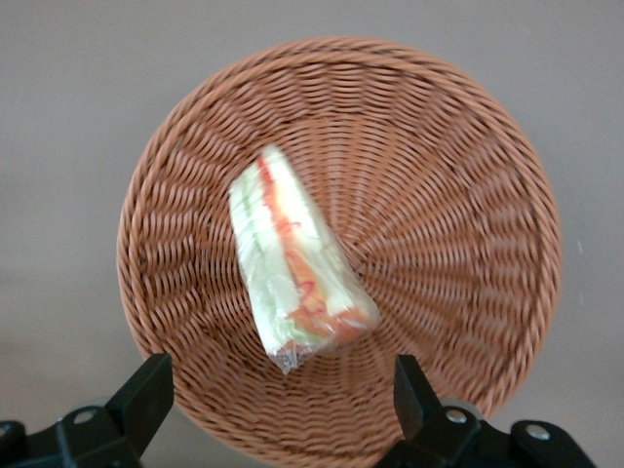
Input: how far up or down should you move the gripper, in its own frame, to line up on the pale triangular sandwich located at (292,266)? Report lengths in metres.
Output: The up/down offset of the pale triangular sandwich located at (292,266) from the tool axis, in the gripper's own frame, is 0.034 metres up.
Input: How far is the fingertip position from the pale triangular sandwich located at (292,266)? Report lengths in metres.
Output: The pale triangular sandwich located at (292,266) is 0.046 metres away.
